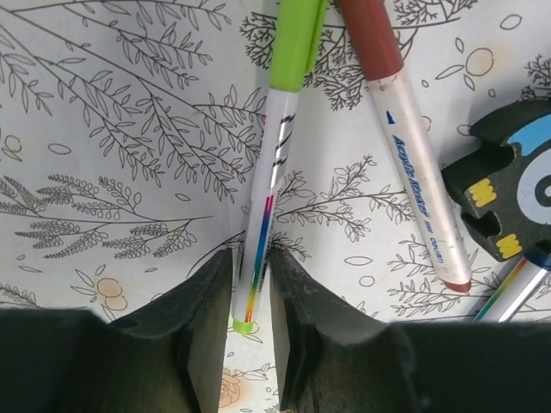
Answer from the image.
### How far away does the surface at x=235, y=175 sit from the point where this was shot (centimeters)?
13.6 cm

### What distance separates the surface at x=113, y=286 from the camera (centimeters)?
15.3 cm

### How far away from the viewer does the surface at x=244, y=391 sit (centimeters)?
18.2 cm

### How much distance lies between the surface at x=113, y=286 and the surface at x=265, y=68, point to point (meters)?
0.108 m

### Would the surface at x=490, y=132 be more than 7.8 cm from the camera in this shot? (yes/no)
yes

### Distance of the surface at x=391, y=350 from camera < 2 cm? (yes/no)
no

